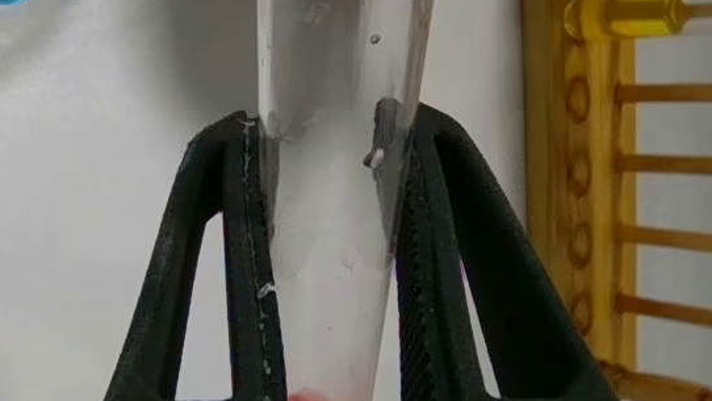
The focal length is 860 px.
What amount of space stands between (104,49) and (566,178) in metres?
0.202

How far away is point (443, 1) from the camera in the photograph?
311 mm

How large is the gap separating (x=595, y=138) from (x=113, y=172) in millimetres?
213

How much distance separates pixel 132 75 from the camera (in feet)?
0.728

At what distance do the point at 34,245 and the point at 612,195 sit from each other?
0.820 feet

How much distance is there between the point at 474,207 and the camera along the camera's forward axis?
16.6 cm

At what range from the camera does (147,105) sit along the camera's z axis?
226 mm

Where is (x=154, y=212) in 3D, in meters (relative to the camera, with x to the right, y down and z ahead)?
(-0.055, 0.003, 0.230)

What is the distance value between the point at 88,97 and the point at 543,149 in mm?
192

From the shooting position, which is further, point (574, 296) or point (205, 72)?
point (574, 296)

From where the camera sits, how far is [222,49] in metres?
0.243

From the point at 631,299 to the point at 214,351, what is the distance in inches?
8.09

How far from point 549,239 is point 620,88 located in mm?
72

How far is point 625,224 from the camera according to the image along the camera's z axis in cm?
37.9

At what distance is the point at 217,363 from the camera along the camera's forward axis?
24.8cm

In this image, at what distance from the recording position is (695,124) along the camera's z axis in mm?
457

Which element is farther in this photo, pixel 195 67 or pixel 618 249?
pixel 618 249

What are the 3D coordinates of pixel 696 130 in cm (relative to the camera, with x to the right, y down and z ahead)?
(17.2, -3.6, 45.9)

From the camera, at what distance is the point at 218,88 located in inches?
9.56

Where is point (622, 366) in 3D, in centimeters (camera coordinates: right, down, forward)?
(10.6, 6.6, 36.2)
